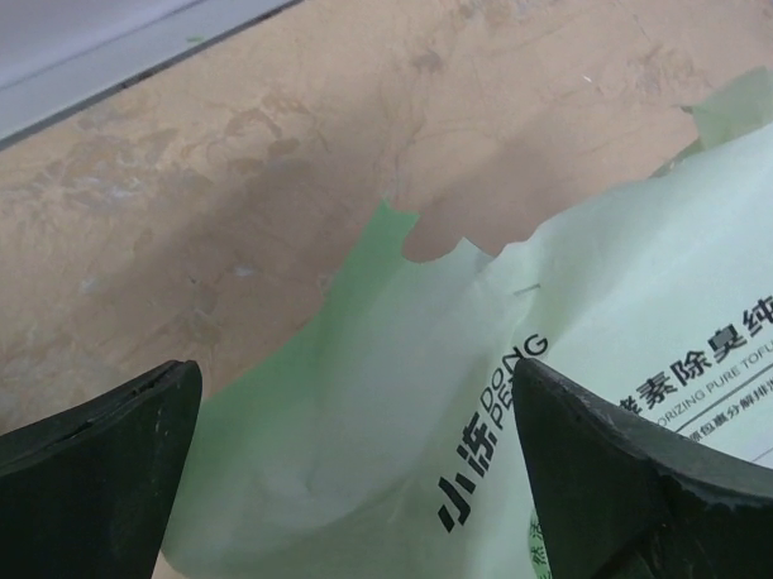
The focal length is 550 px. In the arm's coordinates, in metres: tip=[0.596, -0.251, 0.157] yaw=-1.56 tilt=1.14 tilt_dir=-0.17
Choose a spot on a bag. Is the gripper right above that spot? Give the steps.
Bag: pixel (353, 481)
Spot straight below the gripper: (354, 372)
Error right in the picture: about 0.001 m
Error up in the picture: about -0.028 m
Picture right, in the arm's axes = (cos(yaw), sin(yaw)) = (cos(-1.56), sin(-1.56)) = (0.011, -1.000)
Picture up, in the arm's axes = (-sin(yaw), cos(yaw)) = (1.000, 0.011)
Move = error right * picture right + error up * picture up = 0.001 * (0.011, -1.000) + (-0.028) * (1.000, 0.011) = (-0.028, -0.001) m
Target = tip + move = (0.596, -0.251) + (-0.028, -0.001) = (0.568, -0.252) m
Length of the move = sqrt((-0.028)^2 + (-0.001)^2) = 0.028 m
Lined up (within 0.02 m)? 0.028 >= 0.02, so no
